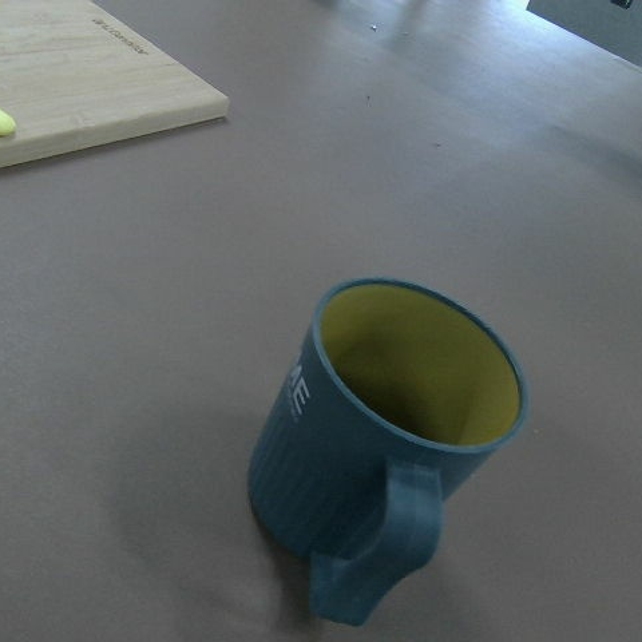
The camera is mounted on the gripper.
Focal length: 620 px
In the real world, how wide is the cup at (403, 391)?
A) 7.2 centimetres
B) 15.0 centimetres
A

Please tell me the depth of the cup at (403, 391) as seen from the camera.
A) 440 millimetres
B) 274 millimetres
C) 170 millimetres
B

